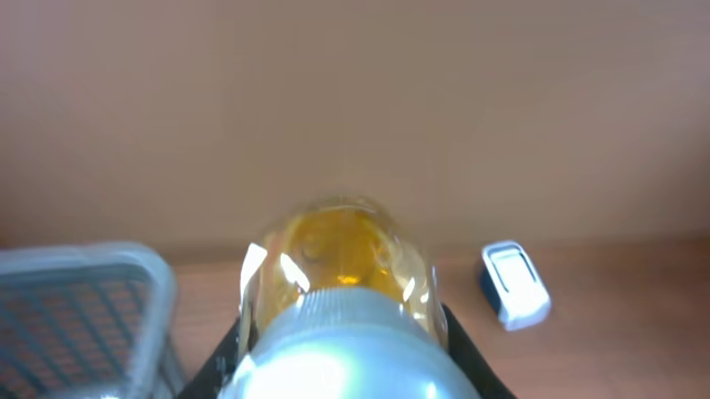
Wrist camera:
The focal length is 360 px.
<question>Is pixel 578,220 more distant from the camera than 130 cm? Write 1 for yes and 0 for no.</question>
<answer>0</answer>
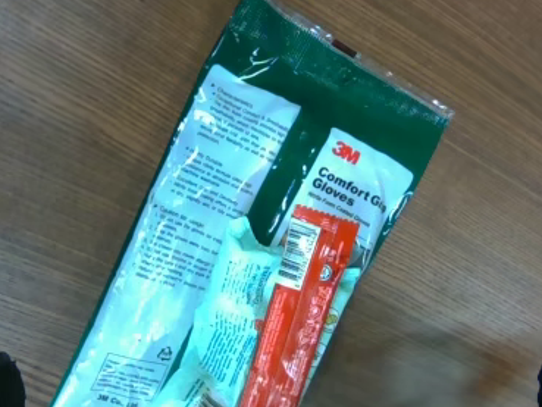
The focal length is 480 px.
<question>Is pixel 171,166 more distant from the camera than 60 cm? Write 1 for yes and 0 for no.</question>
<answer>0</answer>
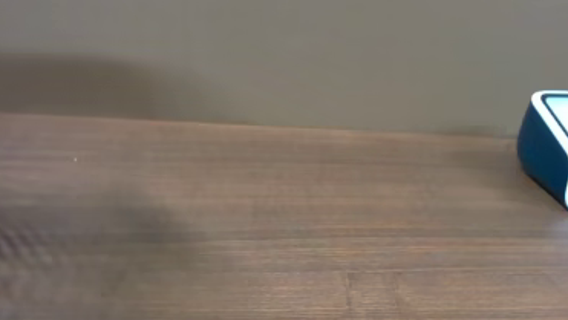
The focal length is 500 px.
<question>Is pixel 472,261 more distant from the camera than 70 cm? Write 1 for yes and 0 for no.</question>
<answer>0</answer>
